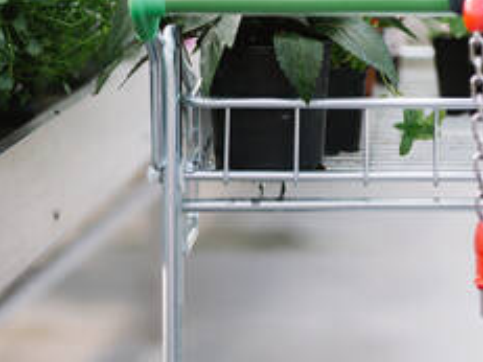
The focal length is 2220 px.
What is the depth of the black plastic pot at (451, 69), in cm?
215.6
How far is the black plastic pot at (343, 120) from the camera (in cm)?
203.0
